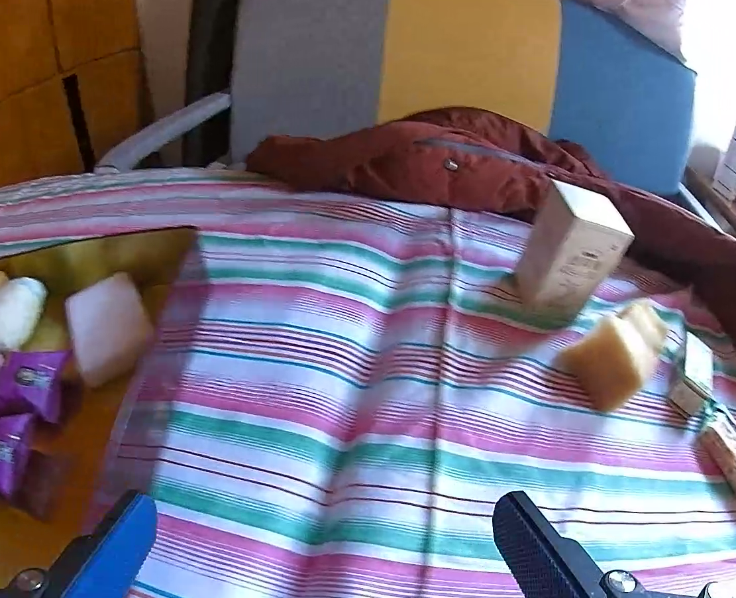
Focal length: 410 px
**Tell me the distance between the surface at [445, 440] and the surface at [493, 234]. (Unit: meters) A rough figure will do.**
0.24 m

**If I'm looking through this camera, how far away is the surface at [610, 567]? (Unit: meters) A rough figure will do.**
0.16 m

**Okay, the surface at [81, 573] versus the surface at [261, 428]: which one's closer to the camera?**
the surface at [81, 573]

